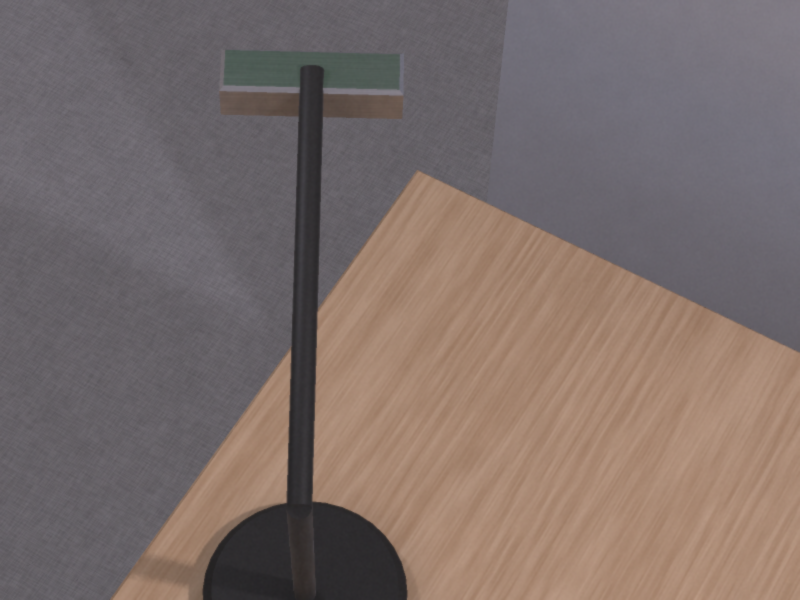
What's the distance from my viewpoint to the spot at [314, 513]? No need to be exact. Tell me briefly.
Close to 127 cm.
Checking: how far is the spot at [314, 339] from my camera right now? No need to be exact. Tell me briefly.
I'd say 106 cm.
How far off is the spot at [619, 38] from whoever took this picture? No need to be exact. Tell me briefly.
The camera is 145 cm from the spot at [619, 38].
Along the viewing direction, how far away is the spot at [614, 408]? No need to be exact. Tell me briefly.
133 cm.
